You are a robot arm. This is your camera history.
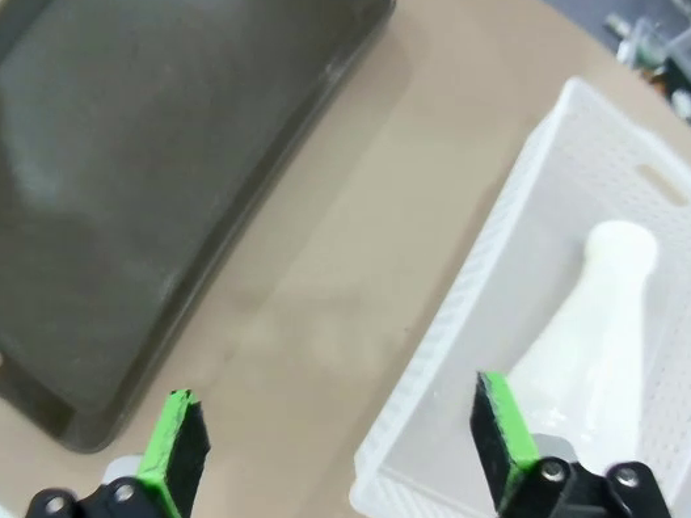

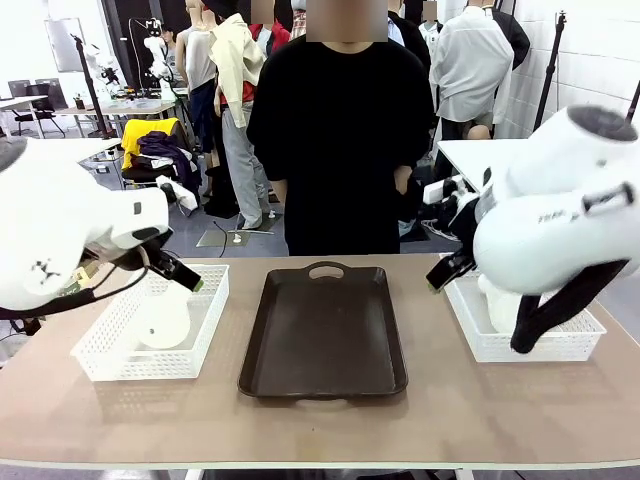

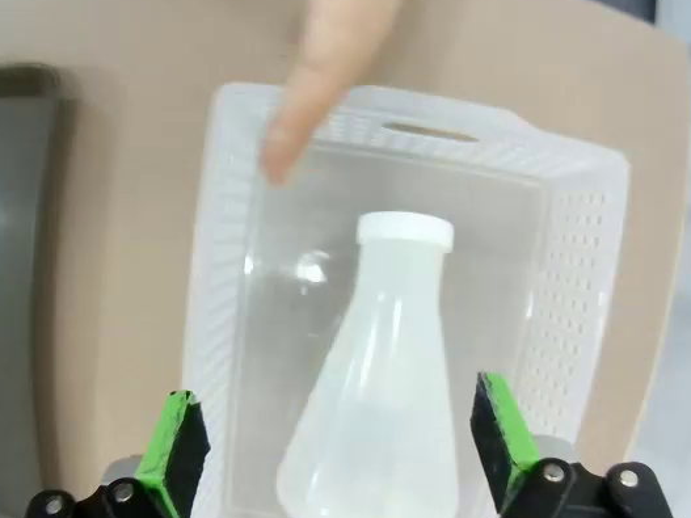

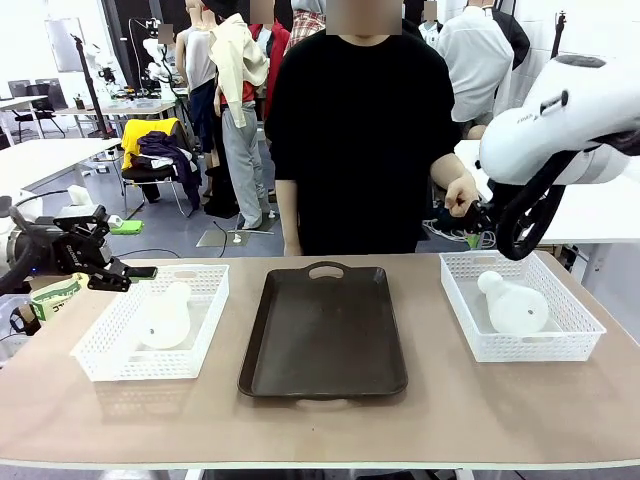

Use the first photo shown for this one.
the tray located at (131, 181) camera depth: 290 mm
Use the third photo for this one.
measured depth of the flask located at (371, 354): 239 mm
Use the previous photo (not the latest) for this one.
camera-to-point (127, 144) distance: 287 mm
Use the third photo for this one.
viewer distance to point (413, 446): 227 mm
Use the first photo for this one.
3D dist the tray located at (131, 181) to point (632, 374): 342 mm
